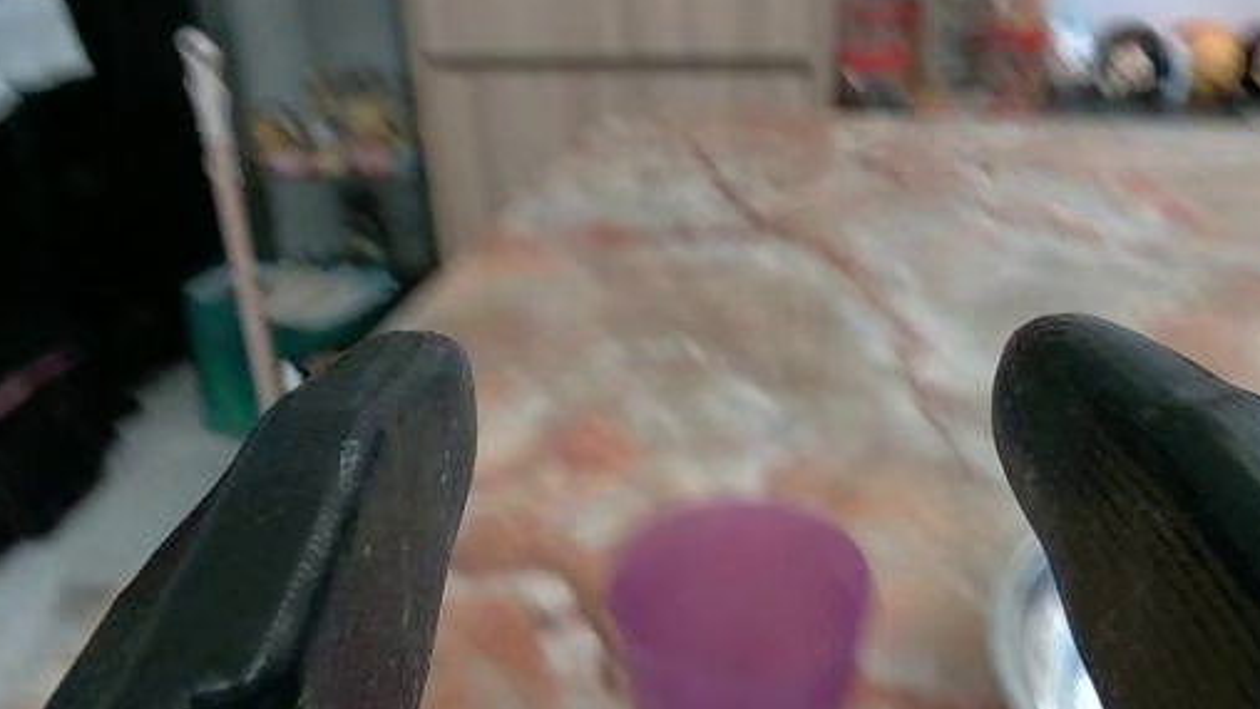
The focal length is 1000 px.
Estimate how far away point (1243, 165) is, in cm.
84.9
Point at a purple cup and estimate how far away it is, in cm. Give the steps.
Location: (741, 600)
Endpoints: (626, 642), (845, 697)
Apparent span = √((845 − 626)² + (697 − 642)²) = 226 px
Physical span ≈ 6.0 cm
Depth = focal length × physical span / apparent span = 1000 × 6.0 / 226 = 26.5 cm
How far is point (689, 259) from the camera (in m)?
0.695
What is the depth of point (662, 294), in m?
0.645
